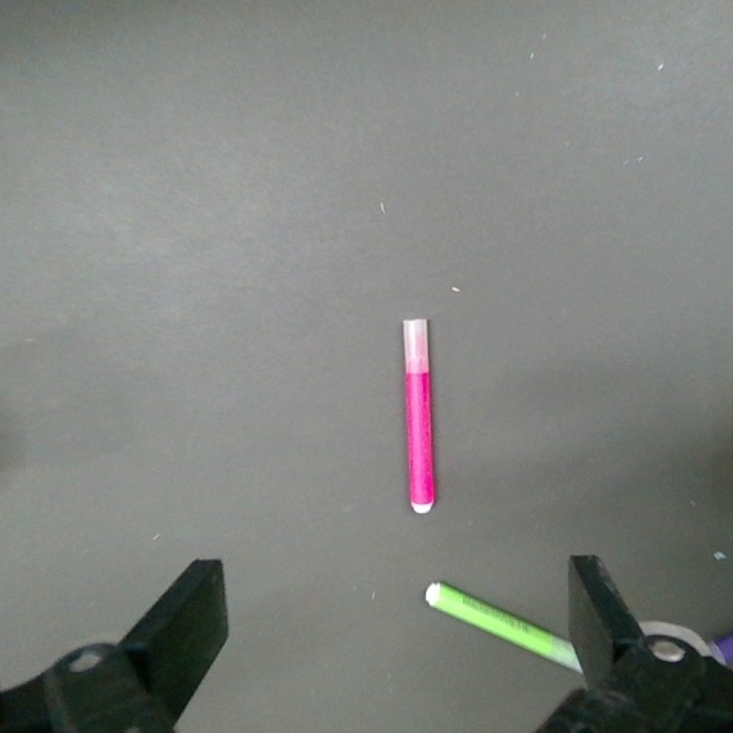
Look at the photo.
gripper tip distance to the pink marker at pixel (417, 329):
252mm
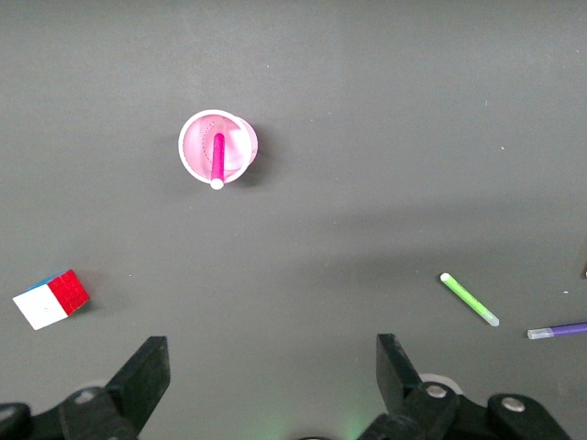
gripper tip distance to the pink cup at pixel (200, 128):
380mm
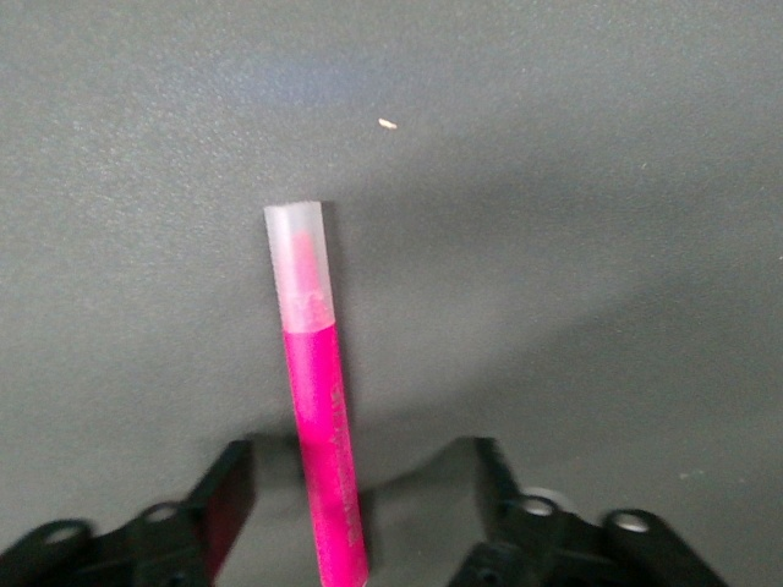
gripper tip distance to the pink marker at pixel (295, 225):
90mm
